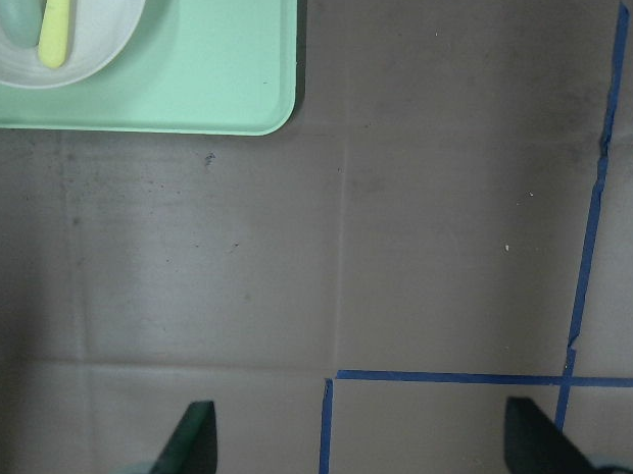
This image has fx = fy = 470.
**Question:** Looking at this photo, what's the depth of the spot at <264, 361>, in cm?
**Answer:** The range from the camera to the spot at <264, 361> is 46.8 centimetres.

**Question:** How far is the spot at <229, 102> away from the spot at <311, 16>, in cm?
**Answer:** Measured point to point, the spot at <229, 102> and the spot at <311, 16> are 10.0 centimetres apart.

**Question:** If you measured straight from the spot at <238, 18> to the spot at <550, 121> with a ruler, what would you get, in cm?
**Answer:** distance from the spot at <238, 18> to the spot at <550, 121> is roughly 28.4 centimetres

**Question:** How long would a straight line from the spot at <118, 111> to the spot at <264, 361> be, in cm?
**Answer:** The estimated distance from the spot at <264, 361> to the spot at <118, 111> is 26.7 centimetres.

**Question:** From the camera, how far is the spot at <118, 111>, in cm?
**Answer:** From where the picture was taken, the spot at <118, 111> is about 41.9 centimetres away.

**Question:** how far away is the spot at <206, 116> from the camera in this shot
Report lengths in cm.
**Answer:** The spot at <206, 116> lies at roughly 41.8 centimetres from the camera.

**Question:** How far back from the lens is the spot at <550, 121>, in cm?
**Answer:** The distance from the camera to the spot at <550, 121> comes out to 41.4 centimetres.

